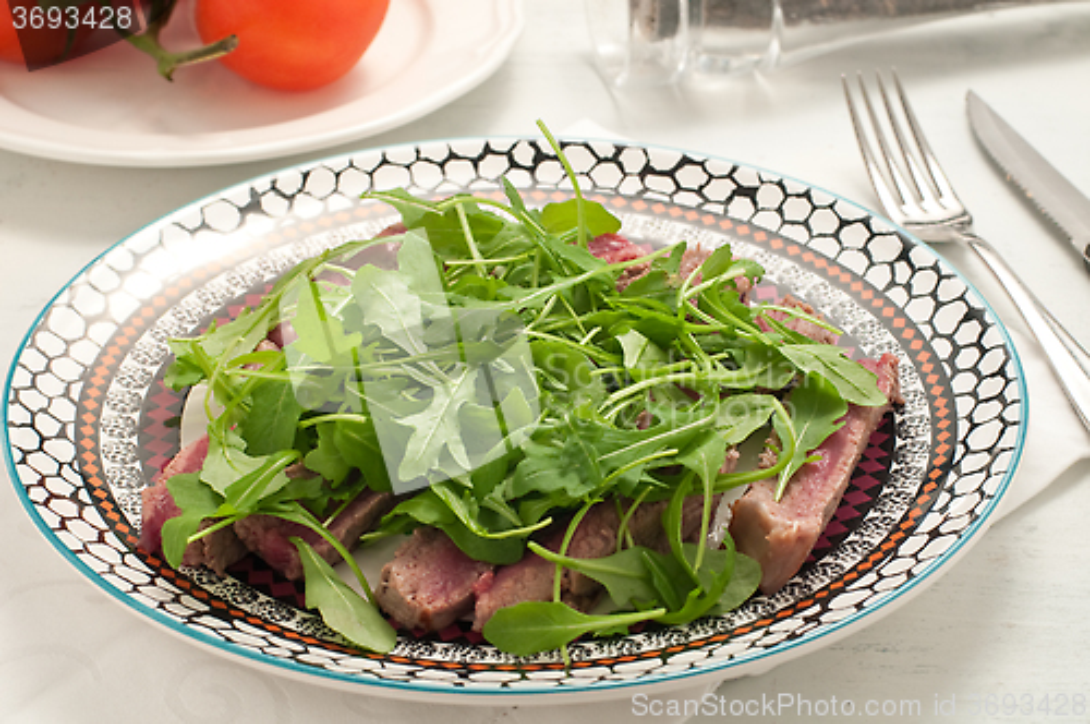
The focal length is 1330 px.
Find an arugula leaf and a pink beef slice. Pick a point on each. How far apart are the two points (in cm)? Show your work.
Arugula leaf: at (550, 626), depth ~ 29.4 cm
Pink beef slice: at (580, 546), depth ~ 31.8 cm
Difference in the image plane ~ 1.6 cm
Depth difference = 31.8 - 29.4 = 2.4 cm
Distance = sqrt(difference in the image plane**2 + depth difference**2) = sqrt(1.6**2 + 2.4**2) = 2.9 cm
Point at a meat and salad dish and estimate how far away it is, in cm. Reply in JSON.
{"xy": [515, 426], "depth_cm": 31.5}
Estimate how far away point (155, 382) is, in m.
0.371
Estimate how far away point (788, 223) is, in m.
0.425
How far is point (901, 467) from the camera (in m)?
0.347
